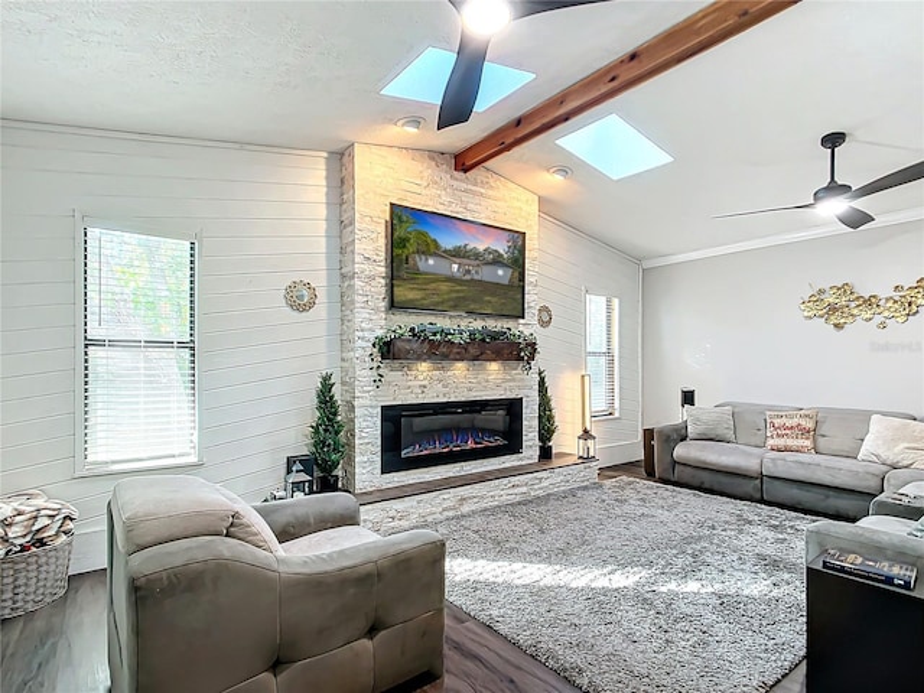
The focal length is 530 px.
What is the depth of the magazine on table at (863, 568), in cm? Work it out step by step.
Opposite edges: (821, 558), (916, 580)
Real size: about 37.5 cm
Size in pixels = sqrt((916 - 821)^2 + (580 - 558)^2) = 98 px
Distance = focal length * real size / size in pixels = 530 * 37.5 / 98 = 202.8 cm
